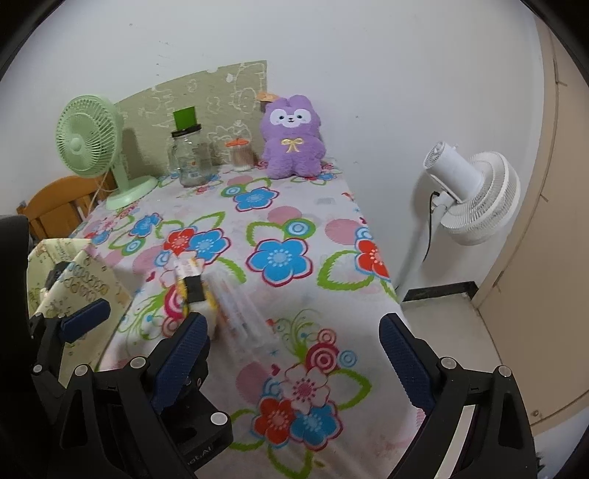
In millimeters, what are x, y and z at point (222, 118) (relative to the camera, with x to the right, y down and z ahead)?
(-187, -356, 507)

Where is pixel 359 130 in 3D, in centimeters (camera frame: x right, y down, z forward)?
(18.3, -33.1, 53.4)

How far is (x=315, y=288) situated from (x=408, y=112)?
0.579m

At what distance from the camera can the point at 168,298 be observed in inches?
9.24

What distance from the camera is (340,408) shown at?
0.142m

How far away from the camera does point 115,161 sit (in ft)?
1.392

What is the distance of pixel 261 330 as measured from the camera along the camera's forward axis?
20.2 centimetres

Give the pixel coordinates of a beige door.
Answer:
[552,221]

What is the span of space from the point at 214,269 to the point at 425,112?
674 millimetres

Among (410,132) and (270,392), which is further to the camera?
(410,132)

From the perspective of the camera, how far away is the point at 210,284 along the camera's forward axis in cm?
25.0

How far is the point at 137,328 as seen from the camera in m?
0.200

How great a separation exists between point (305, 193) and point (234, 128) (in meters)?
0.311

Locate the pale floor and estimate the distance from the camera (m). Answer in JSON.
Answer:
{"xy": [453, 331], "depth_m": 0.876}

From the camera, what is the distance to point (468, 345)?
79.5 cm

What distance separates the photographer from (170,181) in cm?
54.1

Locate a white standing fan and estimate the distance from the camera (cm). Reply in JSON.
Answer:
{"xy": [471, 195], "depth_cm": 42.8}

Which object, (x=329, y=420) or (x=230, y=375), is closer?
(x=329, y=420)

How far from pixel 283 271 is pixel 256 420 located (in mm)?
163
